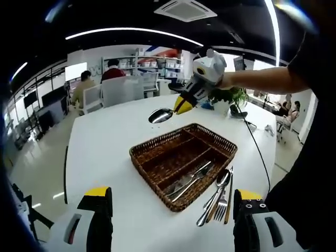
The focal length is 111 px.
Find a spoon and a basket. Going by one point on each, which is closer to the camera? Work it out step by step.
Spoon: pixel (160, 115), depth ≈ 27.4 cm
Basket: pixel (157, 176), depth ≈ 32.6 cm
Depths: 27.4 < 32.6
Closer: spoon
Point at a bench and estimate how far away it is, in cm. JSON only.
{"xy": [105, 152], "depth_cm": 39.1}
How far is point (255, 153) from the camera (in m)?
0.454
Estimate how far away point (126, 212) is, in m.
0.216
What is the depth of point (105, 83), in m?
0.894
